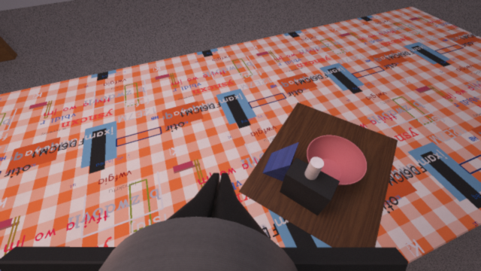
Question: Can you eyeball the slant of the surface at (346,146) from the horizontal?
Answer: 66°

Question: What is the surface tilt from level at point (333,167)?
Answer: 0°

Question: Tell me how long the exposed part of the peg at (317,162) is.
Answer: 0.033 m

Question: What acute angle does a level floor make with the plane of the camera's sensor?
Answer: 38°

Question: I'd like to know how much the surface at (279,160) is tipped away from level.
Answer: 55°

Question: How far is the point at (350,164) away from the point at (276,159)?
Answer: 0.127 m

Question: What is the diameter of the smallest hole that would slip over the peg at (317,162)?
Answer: 0.017 m

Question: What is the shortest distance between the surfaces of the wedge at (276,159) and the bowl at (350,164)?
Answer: 0.017 m

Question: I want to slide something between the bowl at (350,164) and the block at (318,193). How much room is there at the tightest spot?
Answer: 0.005 m

